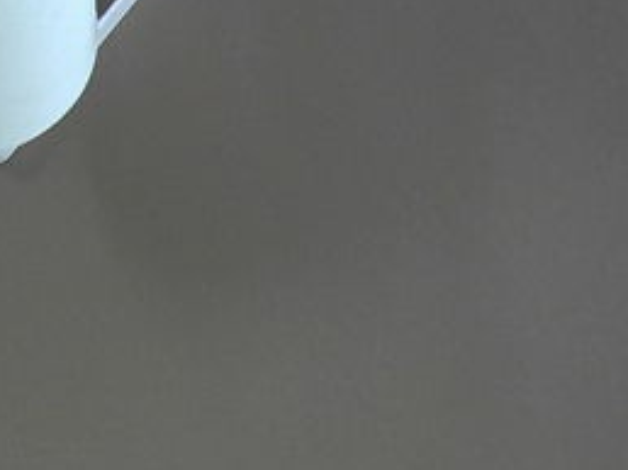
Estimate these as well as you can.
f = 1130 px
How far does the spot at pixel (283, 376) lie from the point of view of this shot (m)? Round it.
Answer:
0.36 m
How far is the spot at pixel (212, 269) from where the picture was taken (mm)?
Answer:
360 mm
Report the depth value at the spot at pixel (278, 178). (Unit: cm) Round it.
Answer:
36 cm
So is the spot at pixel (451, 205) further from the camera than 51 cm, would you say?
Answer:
No
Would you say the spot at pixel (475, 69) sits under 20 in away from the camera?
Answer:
Yes
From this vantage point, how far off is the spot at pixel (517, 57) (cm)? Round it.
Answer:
37 cm
